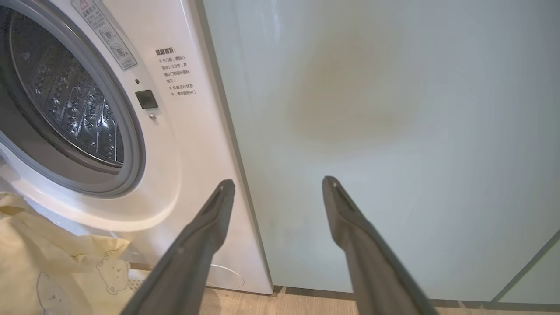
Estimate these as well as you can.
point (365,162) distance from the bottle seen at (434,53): can't see any bottle
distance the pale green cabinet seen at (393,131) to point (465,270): 0.31 m
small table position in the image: not in this picture
